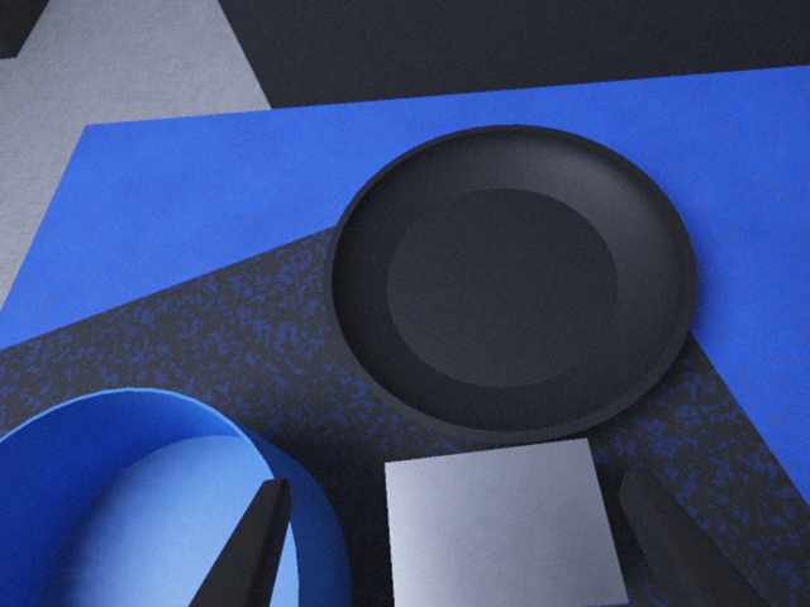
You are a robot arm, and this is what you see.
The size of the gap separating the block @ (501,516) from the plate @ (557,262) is 0.6 centimeters.
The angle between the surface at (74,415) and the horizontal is 89 degrees.
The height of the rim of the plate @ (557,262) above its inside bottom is 1.8 centimeters.
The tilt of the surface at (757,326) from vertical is 90 degrees.
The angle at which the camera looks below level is 62 degrees.
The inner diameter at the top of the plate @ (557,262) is 15.3 centimeters.
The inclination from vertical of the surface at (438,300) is 90 degrees.
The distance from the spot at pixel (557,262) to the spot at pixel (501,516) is 12.6 centimeters.
